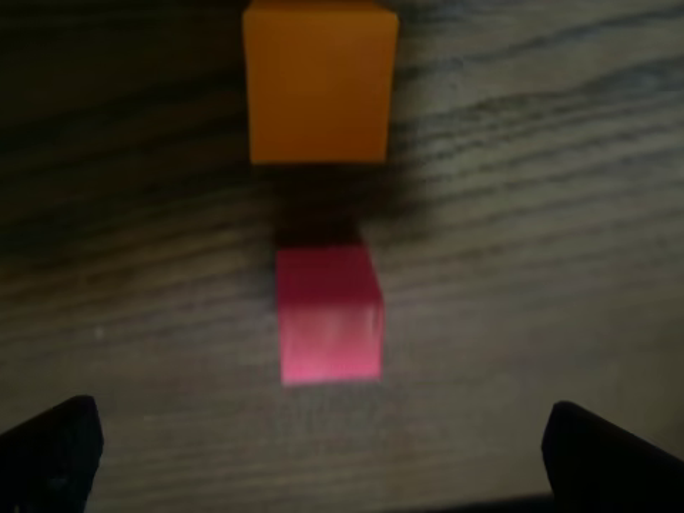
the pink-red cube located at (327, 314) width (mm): 25
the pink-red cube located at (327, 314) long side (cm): 3.6
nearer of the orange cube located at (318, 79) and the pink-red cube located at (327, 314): orange cube
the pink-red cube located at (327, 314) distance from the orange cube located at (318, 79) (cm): 5.4
